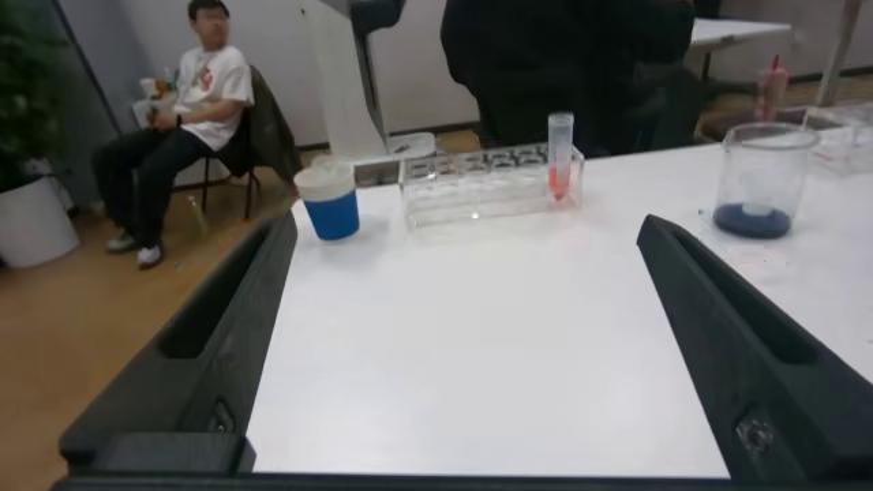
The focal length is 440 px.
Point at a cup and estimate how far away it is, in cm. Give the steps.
Pixel: (325, 182)
Edge pixels: (322, 165), (335, 239)
Apparent size = sqrt((335 - 322)^2 + (239 - 165)^2) = 75 px
Actual size: about 10.1 cm
Depth = focal length * actual size / apparent size = 440 * 10.1 / 75 = 59.3 cm
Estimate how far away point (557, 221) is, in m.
0.563
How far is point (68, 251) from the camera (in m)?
2.440
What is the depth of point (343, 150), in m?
2.230
